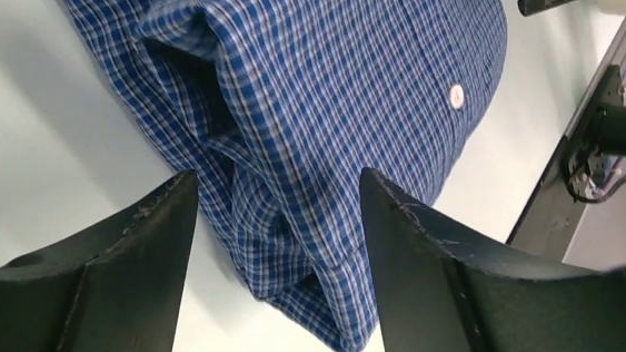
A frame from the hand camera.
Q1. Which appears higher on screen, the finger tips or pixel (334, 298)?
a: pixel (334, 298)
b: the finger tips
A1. b: the finger tips

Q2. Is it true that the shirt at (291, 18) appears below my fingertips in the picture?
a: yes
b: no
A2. b: no

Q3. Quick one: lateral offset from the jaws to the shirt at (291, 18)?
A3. right by 0.6 centimetres

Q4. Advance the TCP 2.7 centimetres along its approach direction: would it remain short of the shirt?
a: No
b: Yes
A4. b: Yes

